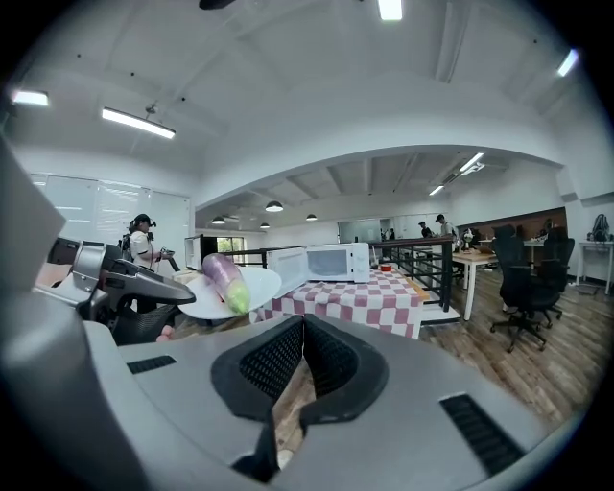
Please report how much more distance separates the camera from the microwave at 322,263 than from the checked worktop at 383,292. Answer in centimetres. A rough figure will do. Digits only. 36
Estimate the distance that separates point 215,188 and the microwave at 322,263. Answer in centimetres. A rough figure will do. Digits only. 299
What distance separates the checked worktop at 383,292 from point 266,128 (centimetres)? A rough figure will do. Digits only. 303
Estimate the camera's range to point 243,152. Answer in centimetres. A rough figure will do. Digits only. 241
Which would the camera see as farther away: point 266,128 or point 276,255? point 266,128
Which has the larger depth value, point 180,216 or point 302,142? point 180,216
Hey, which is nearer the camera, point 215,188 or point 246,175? point 246,175
